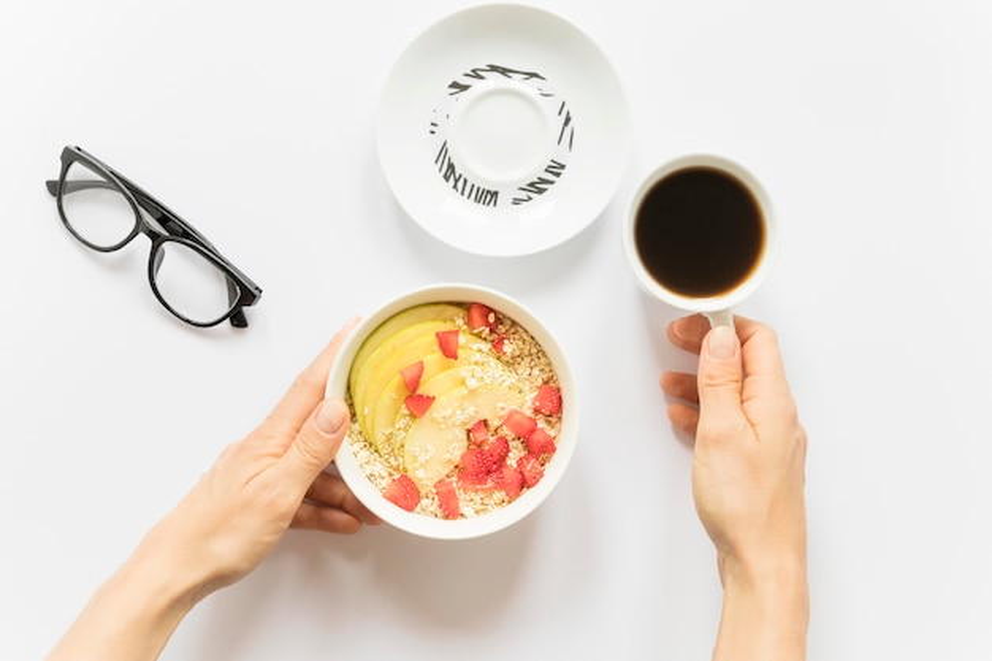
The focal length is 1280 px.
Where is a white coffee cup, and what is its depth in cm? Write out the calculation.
Position in the image: (701, 235)
Edges: (688, 156), (715, 324)
Size in the image = √((715 - 688)² + (324 - 156)²) = 170 px
Actual size ≈ 9.2 cm
Depth = focal length × actual size / size in the image = 1280 × 9.2 / 170 = 69.3 cm
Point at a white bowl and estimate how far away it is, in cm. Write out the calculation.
Position in the image: (530, 493)
Edges: (457, 538), (460, 284)
Size in the image = √((460 - 457)² + (538 - 284)²) = 254 px
Actual size ≈ 13.3 cm
Depth = focal length × actual size / size in the image = 1280 × 13.3 / 254 = 67.0 cm
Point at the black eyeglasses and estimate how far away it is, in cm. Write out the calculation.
Position in the image: (168, 233)
Edges: (62, 170), (246, 319)
Size in the image = √((246 - 62)² + (319 - 170)²) = 237 px
Actual size ≈ 13.8 cm
Depth = focal length × actual size / size in the image = 1280 × 13.8 / 237 = 74.5 cm
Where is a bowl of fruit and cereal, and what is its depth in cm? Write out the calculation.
Position in the image: (454, 411)
Edges: (441, 284), (466, 538)
Size in the image = √((466 - 441)² + (538 - 284)²) = 255 px
Actual size ≈ 13.5 cm
Depth = focal length × actual size / size in the image = 1280 × 13.5 / 255 = 67.8 cm
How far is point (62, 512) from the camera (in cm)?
74.8
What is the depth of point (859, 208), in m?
0.745
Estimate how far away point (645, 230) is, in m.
0.694
